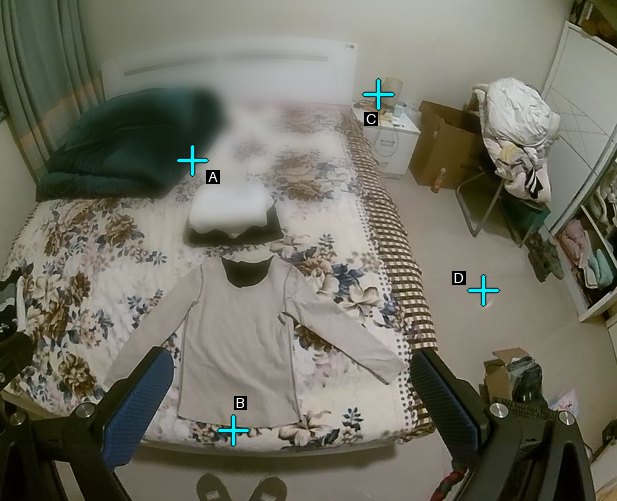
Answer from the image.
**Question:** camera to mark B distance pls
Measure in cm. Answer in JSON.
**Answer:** {"answer_cm": 60.4}

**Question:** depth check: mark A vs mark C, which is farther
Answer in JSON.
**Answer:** {"answer": "mark C"}

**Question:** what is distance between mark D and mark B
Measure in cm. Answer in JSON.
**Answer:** {"answer_cm": 164.2}

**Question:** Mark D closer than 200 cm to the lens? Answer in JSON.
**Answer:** {"answer": true}

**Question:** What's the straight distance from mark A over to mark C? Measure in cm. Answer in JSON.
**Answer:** {"answer_cm": 151.4}

